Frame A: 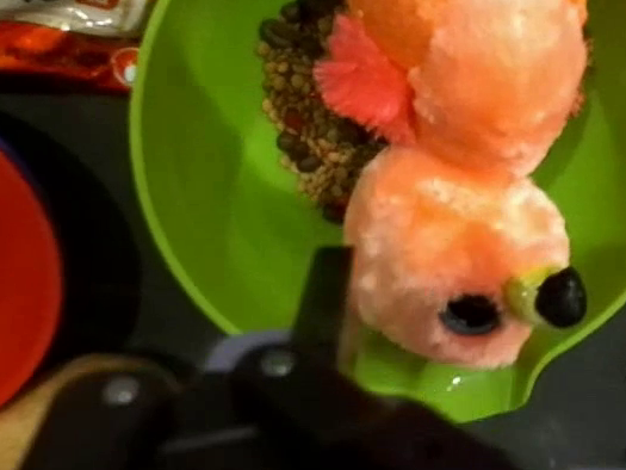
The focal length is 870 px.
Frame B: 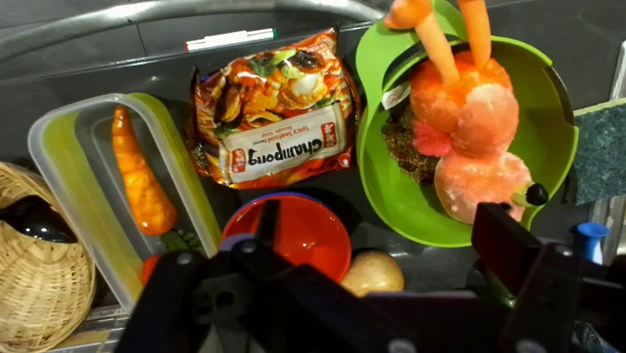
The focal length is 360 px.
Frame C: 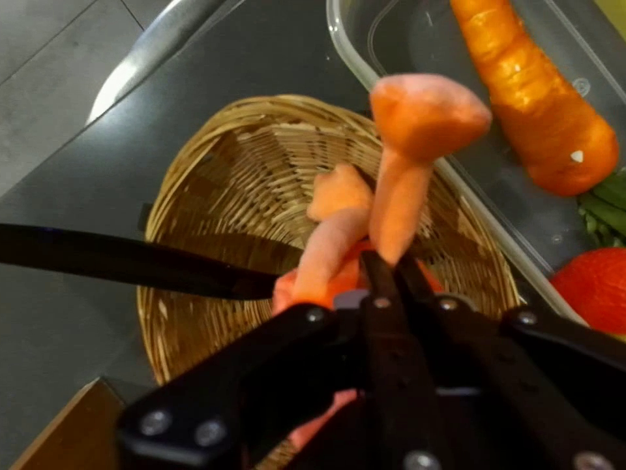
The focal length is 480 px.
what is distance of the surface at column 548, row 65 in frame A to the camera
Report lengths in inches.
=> 9.6 inches
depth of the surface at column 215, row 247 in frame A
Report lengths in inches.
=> 12.7 inches
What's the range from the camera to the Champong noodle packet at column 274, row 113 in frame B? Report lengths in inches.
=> 13.1 inches
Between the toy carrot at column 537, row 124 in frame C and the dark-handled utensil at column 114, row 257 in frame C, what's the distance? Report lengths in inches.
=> 7.7 inches
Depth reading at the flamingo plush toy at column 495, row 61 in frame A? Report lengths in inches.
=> 9.5 inches
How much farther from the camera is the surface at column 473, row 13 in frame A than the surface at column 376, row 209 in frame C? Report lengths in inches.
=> 3.1 inches
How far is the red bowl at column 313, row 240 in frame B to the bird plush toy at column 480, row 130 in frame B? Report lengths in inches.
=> 8.8 inches
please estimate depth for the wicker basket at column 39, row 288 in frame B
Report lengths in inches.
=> 16.8 inches
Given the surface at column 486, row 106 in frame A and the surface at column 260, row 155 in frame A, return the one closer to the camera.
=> The surface at column 486, row 106 in frame A
